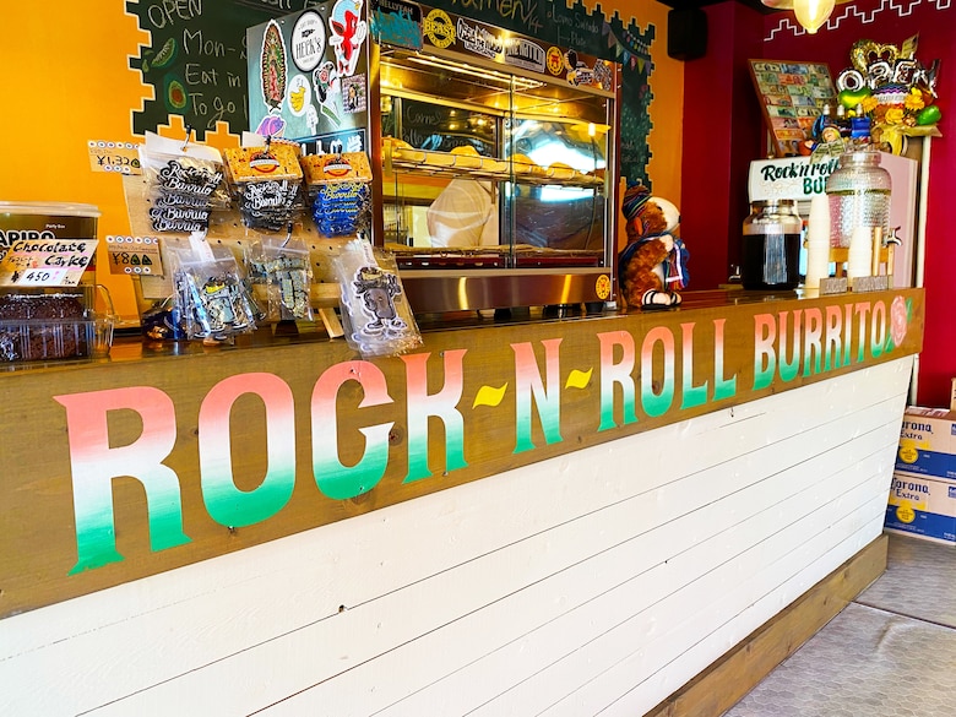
The stuffed bear toy located at (651, 251), length end to end? Report lengths in m. Digits only.
0.28
I'm about to grab the stuffed bear toy located at (651, 251). How wide is it? Report lengths in m. Digits only.
0.15
Please work out how wide the glass display case located at (498, 175) is. Report lengths in m. Digits only.
0.61
Report the depth value at the menu photo board located at (791, 99). Report lengths in m. Digits only.
4.53
How broad is the menu photo board located at (791, 99)? Report lengths in m. Digits only.
0.31
What's the end-to-end length of the price tag located at (135, 255)? Report lengths in m. Digits only.
0.09
Please tell me the depth of the stuffed bear toy located at (651, 251) as seen from the camera. Report lengths in m. Digits only.
2.60
Of the two, the price tag located at (135, 255) and the glass display case located at (498, 175), which is closest to the camera?
price tag
